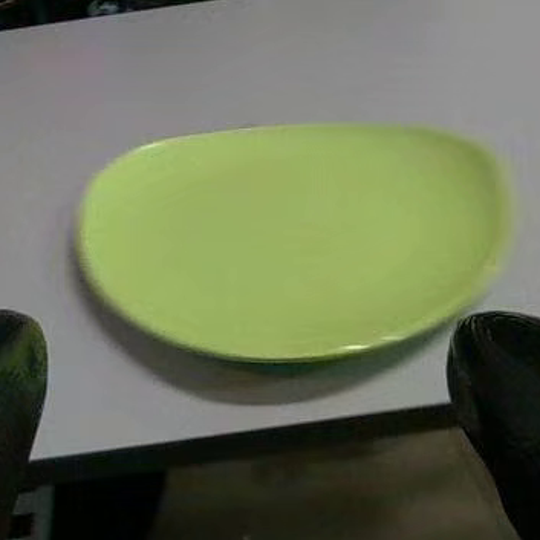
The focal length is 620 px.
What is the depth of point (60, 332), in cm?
26.9
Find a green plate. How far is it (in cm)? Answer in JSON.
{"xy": [292, 237], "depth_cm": 29.9}
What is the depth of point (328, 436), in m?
0.224
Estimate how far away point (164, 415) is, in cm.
22.8
